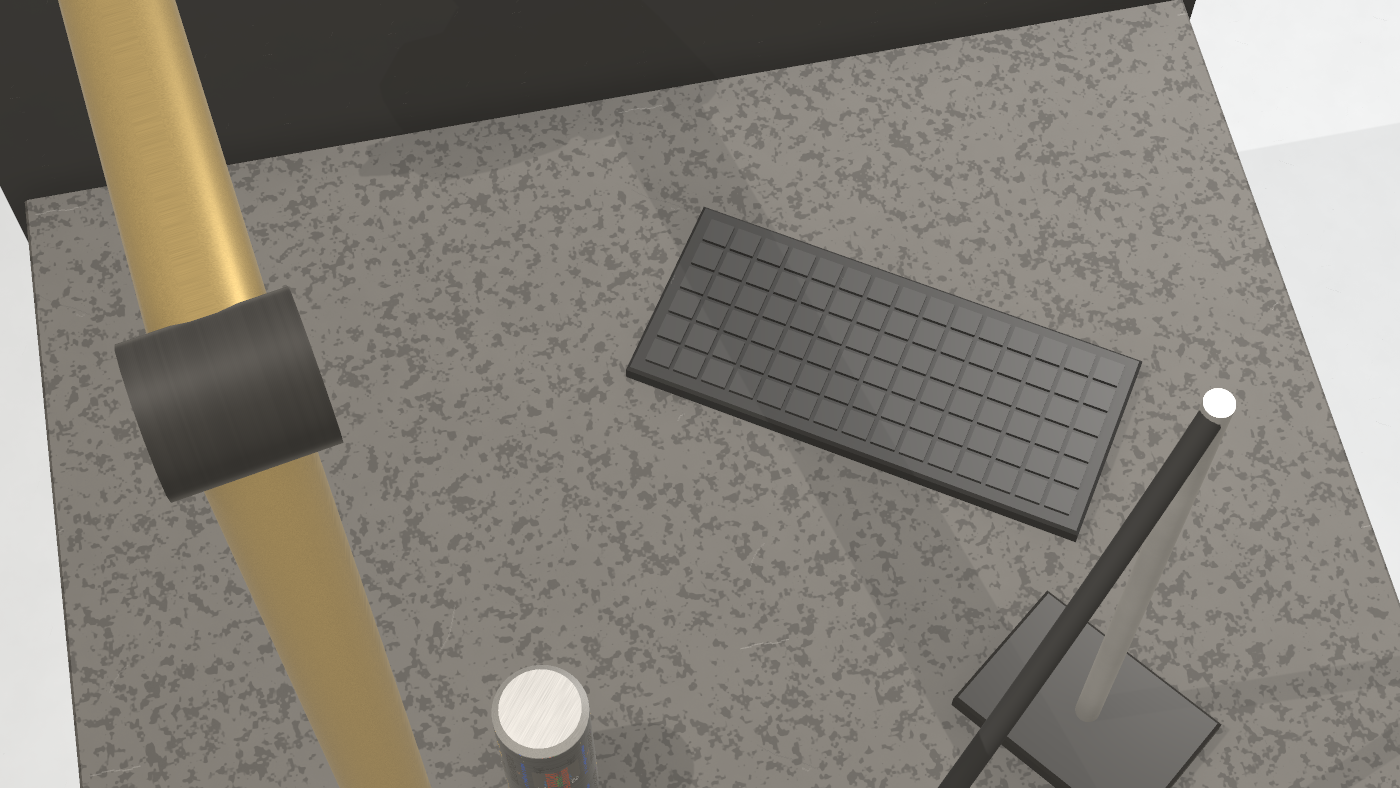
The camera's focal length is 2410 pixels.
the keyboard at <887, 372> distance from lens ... 152 cm.
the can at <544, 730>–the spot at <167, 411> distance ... 60 cm.
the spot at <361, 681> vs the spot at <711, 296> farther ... The spot at <711, 296>.
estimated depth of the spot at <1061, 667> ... 144 cm.
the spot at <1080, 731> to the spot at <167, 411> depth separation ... 69 cm.
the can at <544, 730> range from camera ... 129 cm.
